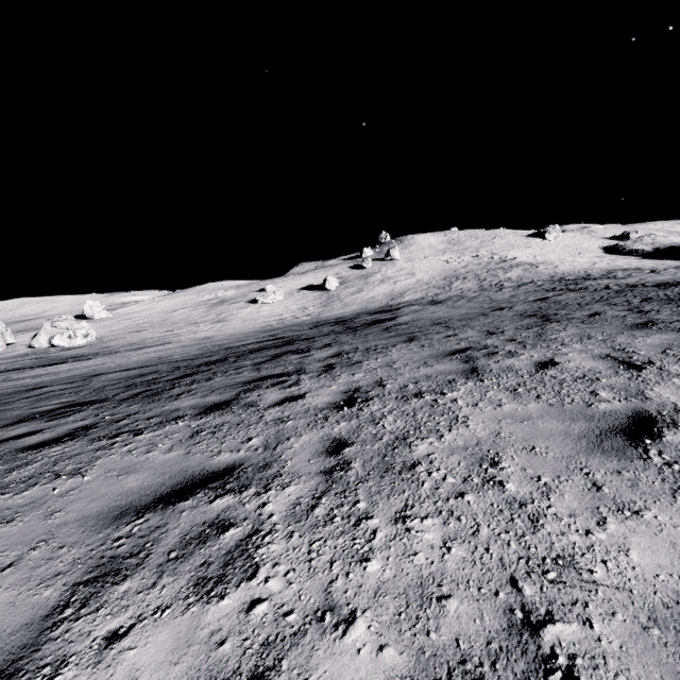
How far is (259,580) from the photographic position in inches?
78.2

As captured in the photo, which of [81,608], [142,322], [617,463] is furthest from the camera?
[142,322]

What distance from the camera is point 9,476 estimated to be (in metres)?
3.67

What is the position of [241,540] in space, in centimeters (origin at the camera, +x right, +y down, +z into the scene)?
(-67, 137, 232)

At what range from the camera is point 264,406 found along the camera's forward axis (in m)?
5.13

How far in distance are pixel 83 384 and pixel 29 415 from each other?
4.04 meters

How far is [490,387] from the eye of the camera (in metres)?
4.68

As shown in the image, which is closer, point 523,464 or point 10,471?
point 523,464

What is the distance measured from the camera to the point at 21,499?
3.14 meters

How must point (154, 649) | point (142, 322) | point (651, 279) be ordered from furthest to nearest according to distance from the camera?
point (142, 322)
point (651, 279)
point (154, 649)

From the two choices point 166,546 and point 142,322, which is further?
point 142,322

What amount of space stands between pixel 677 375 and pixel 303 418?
4793 millimetres

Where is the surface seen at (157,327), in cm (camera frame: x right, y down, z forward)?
(-2038, -137, 3803)

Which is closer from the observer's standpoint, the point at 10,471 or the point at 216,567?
the point at 216,567

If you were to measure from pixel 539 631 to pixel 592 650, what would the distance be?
20 cm

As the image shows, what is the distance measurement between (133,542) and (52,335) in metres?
38.0

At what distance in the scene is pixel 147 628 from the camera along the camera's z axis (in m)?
1.77

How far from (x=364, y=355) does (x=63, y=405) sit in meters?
6.60

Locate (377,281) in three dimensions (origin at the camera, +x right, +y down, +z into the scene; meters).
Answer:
(5.56, -8.69, 50.09)

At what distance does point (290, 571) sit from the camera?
79.8 inches

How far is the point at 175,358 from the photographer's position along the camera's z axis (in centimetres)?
1465

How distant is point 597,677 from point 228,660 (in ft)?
5.16

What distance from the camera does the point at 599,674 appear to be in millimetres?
1375
